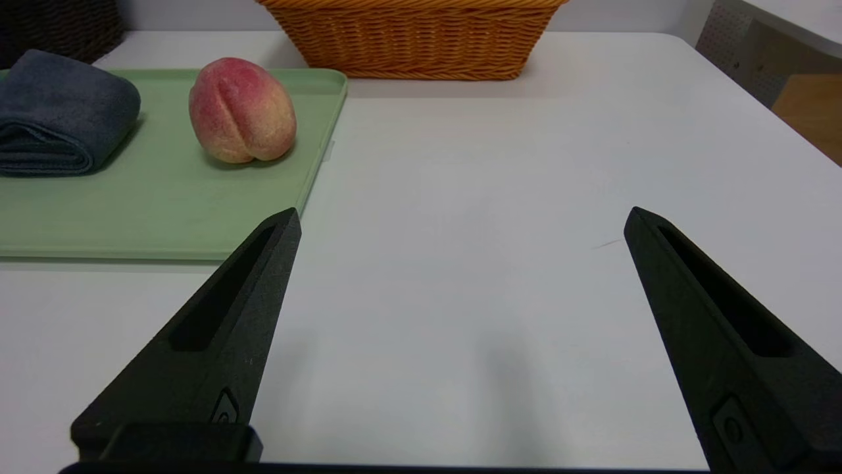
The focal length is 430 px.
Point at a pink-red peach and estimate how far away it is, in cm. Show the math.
Pixel: (241, 109)
Edges: (237, 58), (247, 162)
Apparent size = √((247 - 237)² + (162 - 58)²) = 104 px
Actual size ≈ 7.2 cm
Distance = focal length · actual size / apparent size = 430 · 7.2 / 104 = 29.8 cm
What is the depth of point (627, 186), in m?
0.313
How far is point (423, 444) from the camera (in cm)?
18.0
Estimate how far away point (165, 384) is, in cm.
6.5
